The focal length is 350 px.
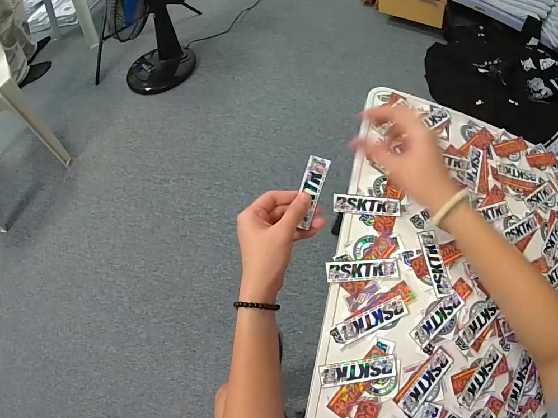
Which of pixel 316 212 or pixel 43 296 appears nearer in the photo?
pixel 316 212

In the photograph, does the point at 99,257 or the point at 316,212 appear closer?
the point at 316,212

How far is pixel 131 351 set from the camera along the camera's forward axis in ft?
2.588

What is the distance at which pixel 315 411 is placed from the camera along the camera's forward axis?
0.309m

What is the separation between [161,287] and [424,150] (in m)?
0.767

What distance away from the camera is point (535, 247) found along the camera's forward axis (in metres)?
0.387

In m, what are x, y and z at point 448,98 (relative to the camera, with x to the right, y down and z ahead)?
(0.564, -0.412, 1.055)

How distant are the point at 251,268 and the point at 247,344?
7.7 cm

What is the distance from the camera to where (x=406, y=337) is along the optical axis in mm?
339

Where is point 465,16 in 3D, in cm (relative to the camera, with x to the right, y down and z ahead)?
(88.0, -105.1, 137.8)

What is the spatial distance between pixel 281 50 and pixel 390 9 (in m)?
0.548

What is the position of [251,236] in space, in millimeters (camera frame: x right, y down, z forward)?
(-29, 28, 358)

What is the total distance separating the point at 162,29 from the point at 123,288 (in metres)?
0.869

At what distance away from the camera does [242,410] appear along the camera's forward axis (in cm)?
29.9

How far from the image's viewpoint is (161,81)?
121.7 cm

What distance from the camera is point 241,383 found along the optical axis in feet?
1.016

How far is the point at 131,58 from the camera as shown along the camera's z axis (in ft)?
4.136

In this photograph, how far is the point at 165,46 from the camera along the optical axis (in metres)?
1.116

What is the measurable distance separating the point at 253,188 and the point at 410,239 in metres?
0.652

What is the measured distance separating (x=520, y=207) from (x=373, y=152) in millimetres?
264
